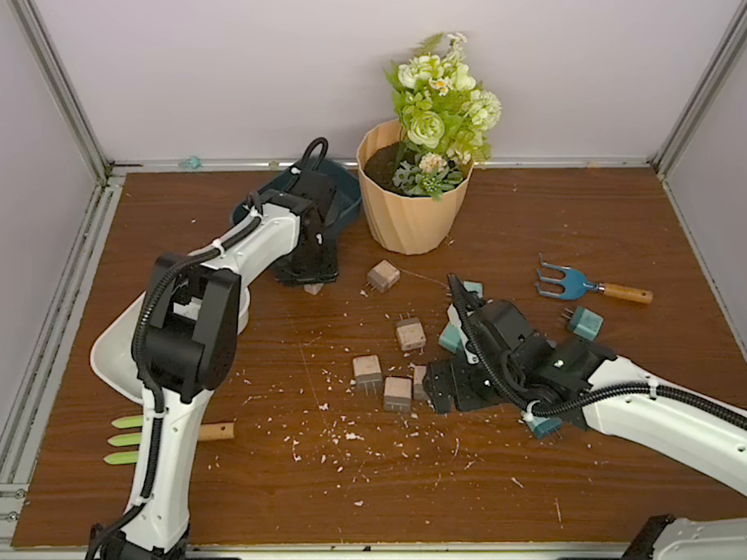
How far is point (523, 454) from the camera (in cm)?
85.8
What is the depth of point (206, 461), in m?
0.856
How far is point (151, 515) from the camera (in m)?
0.638
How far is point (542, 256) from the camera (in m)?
1.062
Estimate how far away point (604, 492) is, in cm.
83.0
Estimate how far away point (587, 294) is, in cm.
102.8
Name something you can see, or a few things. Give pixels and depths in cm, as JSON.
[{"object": "artificial green flower plant", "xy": [447, 117], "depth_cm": 92.1}, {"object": "green garden fork wooden handle", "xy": [208, 432], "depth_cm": 86.5}, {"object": "peach ribbed flower pot", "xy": [406, 223], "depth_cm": 99.1}, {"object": "dark teal storage box", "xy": [345, 185], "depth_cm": 112.7}, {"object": "blue garden rake wooden handle", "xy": [576, 284], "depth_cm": 104.7}]
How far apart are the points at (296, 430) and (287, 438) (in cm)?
1.7
